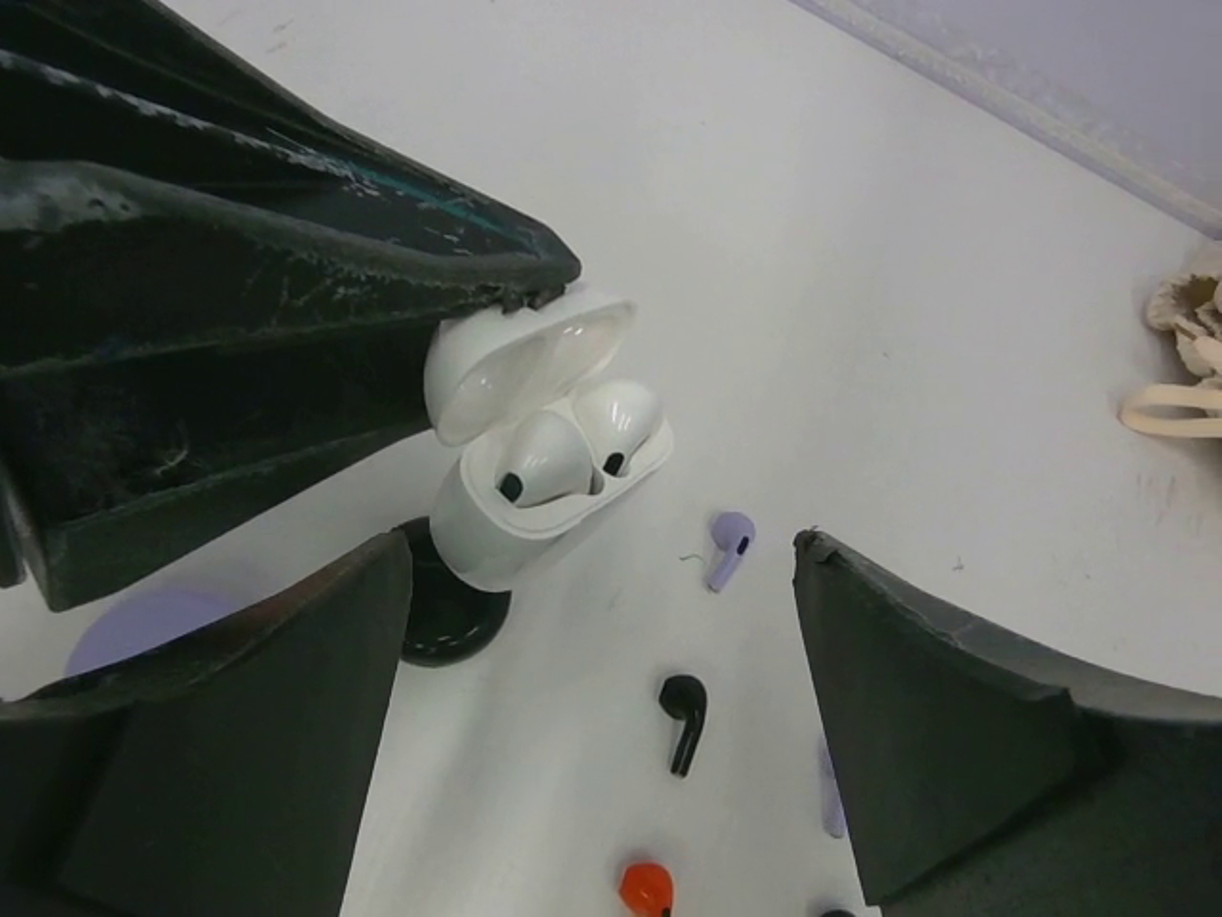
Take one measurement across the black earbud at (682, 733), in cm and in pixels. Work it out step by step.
Physical span ≈ 3.2 cm
Opposite edges: (682, 675), (682, 776)
Span in the image = 776 − 675 = 101 px
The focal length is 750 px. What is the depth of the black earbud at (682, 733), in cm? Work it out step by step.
Depth = focal length × physical span ÷ span in the image = 750 × 3.2 ÷ 101 = 23.8 cm
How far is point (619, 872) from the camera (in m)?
0.232
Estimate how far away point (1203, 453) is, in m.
0.400
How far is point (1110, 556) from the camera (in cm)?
34.8
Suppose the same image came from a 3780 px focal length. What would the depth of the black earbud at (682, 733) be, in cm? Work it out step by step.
Depth = focal length × physical span ÷ span in the image = 3780 × 3.2 ÷ 101 = 119.8 cm
